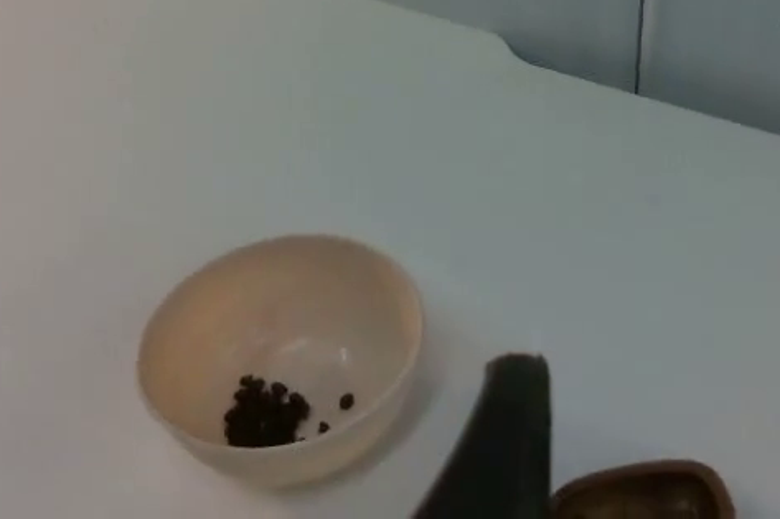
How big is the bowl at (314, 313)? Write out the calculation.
Physical span: about 14.1 cm
Opposite edges: (190, 451), (385, 256)
Span in the image = sqrt((385 - 190)^2 + (451 - 256)^2) = 276 px
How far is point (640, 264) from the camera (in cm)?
64.4
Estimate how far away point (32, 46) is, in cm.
87.0
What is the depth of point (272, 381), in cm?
57.6
